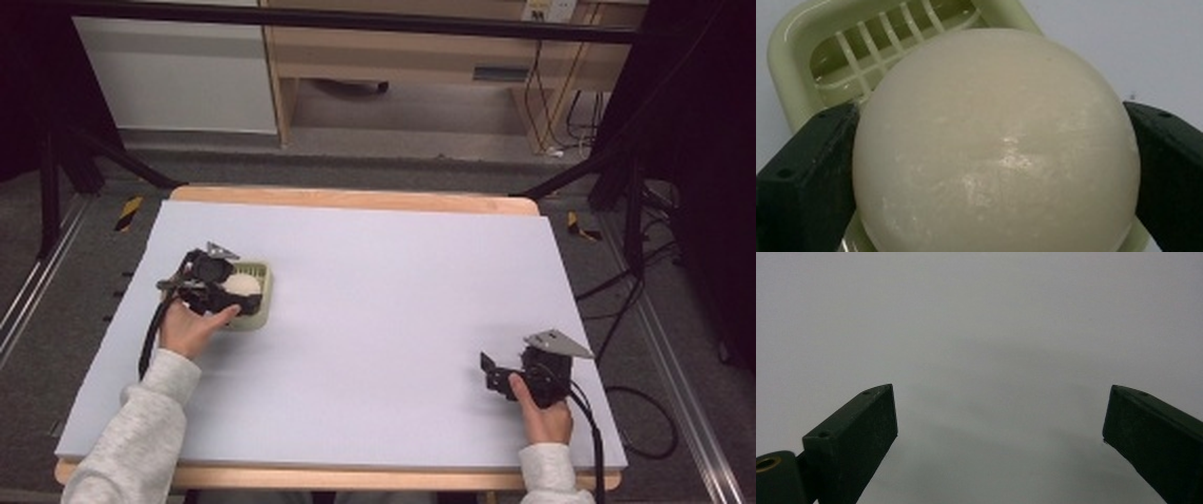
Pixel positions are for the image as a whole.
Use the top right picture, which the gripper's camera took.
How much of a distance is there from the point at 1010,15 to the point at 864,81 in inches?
2.22

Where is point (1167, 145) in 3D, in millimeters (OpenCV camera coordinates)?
(38, 4, 82)

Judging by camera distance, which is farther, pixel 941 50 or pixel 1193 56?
pixel 1193 56

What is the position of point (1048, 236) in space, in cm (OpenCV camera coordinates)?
(1.2, 2.0, 7.1)

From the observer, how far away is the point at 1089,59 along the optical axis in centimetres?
16.1

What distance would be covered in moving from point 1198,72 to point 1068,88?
0.356ft

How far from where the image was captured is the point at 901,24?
14.6 cm

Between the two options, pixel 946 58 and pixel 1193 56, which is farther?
pixel 1193 56

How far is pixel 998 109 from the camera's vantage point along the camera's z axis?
0.076 meters

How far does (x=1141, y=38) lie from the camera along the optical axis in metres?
0.166

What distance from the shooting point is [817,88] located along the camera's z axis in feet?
0.437

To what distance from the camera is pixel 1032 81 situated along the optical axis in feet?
0.260

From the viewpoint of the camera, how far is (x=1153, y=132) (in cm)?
8.6

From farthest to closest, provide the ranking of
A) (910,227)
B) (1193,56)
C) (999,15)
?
(1193,56)
(999,15)
(910,227)

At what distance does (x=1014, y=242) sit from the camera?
0.070 meters

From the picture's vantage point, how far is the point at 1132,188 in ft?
0.272

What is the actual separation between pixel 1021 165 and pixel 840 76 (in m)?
0.091

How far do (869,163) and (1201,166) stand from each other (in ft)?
0.205

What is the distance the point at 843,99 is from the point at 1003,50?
0.075 metres

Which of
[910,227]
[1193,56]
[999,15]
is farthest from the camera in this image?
[1193,56]

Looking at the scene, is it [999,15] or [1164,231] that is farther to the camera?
[999,15]

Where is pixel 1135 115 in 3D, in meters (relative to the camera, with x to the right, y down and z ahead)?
(0.036, -0.003, 0.093)

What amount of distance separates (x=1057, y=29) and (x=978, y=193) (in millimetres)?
114
